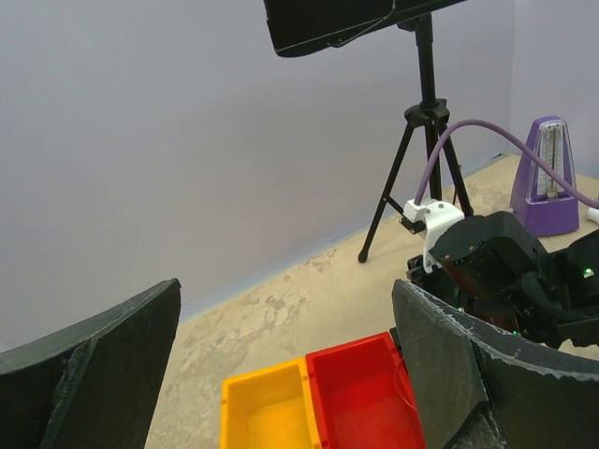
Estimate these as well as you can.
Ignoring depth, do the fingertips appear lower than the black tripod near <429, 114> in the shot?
yes
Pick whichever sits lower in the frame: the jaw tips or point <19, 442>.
point <19, 442>
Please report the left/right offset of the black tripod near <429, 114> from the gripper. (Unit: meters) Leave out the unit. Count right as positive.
+0.185
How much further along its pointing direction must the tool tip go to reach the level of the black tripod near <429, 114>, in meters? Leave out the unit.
0.377
